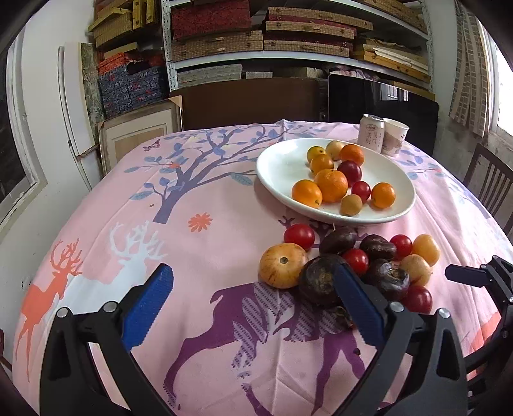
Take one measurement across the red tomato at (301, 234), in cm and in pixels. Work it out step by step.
Physical size ≈ 3.1 cm
Opposite edges: (286, 229), (314, 240)
Size in the image = sqrt((314 - 286)^2 + (240 - 229)^2) = 30 px
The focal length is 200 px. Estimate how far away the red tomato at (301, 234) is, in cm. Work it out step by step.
Depth = focal length * physical size / size in the image = 200 * 3.1 / 30 = 20.7 cm
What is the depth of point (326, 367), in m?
0.109
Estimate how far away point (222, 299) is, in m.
0.165
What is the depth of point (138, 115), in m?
0.973
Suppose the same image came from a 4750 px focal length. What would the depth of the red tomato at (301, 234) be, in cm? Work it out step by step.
Depth = focal length * physical size / size in the image = 4750 * 3.1 / 30 = 490.8 cm
